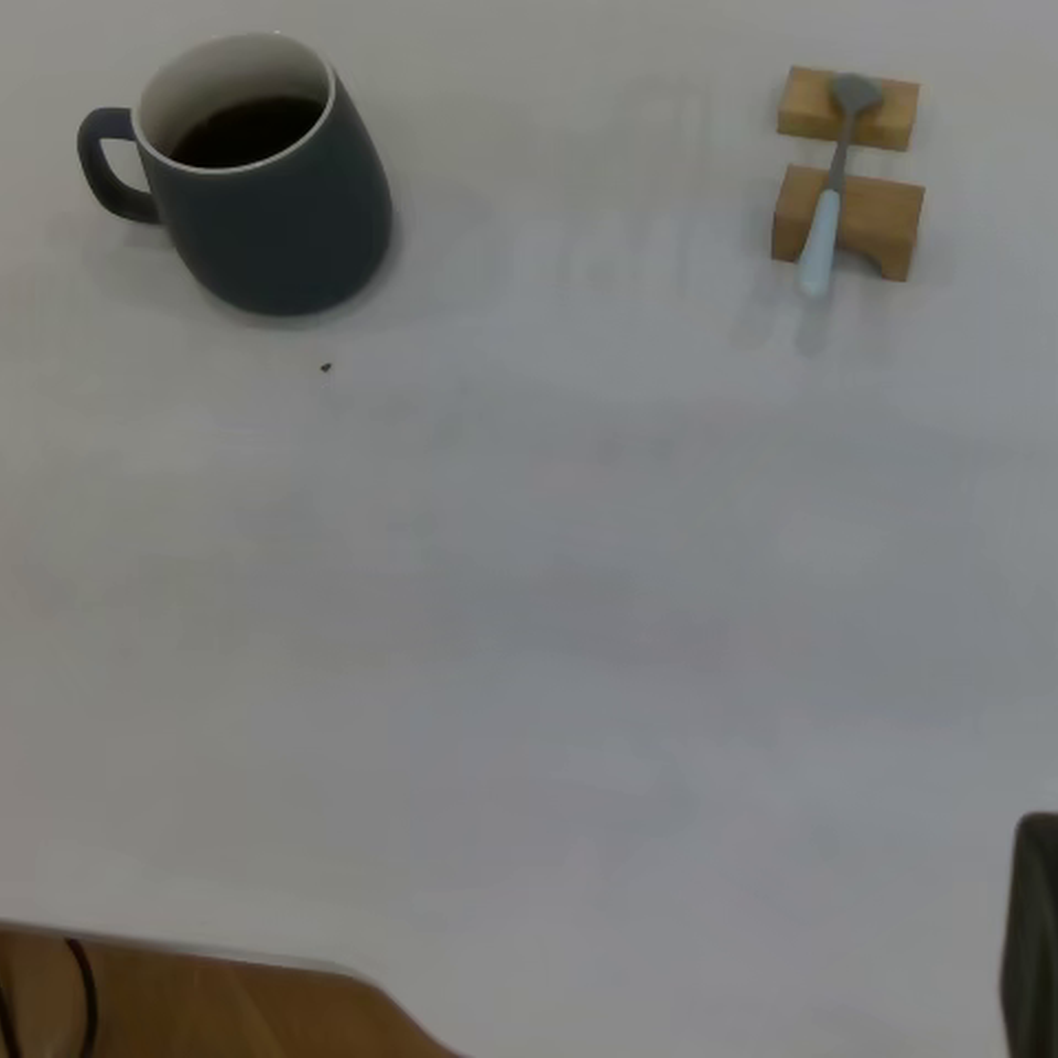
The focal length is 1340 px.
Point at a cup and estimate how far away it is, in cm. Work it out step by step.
Pixel: (265, 197)
Opposite edges: (170, 237), (360, 117)
Apparent size = sqrt((360 - 170)^2 + (237 - 117)^2) = 225 px
Physical size: about 9.0 cm
Distance from the camera = focal length * physical size / apparent size = 1340 * 9.0 / 225 = 53.6 cm
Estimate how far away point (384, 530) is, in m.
0.524
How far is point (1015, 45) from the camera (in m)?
0.636
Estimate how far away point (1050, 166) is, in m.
0.600
